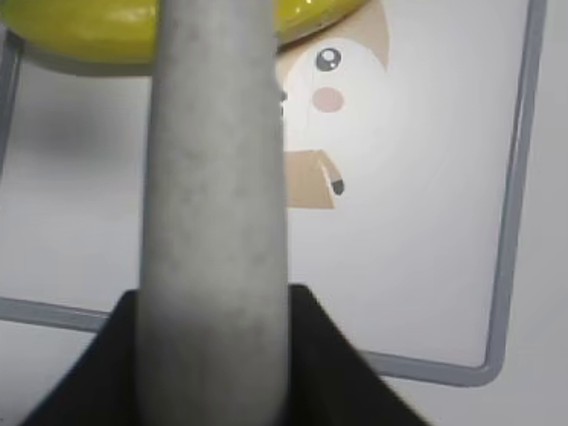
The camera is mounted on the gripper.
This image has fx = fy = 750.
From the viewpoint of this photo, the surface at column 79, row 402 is eight centimetres away.
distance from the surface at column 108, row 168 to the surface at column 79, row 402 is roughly twenty-two centimetres
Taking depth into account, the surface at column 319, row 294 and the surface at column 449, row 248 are six centimetres apart.
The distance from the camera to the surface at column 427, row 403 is thirty-one centimetres.
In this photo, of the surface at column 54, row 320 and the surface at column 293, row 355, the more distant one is the surface at column 54, row 320.
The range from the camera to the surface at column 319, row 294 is thirty-one centimetres.
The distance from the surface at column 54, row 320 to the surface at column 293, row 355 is twenty-two centimetres.
